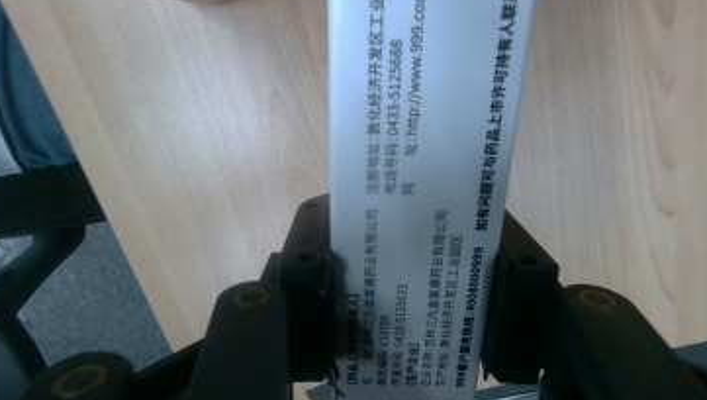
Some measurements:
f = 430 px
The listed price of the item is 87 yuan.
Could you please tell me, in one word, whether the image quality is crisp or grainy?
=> Grainy
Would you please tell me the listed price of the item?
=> 87 yuan
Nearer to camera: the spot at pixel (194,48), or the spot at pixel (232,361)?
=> The spot at pixel (232,361).
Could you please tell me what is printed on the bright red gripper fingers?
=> The gripper fingers are actually black, not red, and no printing is visible on them.
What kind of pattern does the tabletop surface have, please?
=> A light wood grain
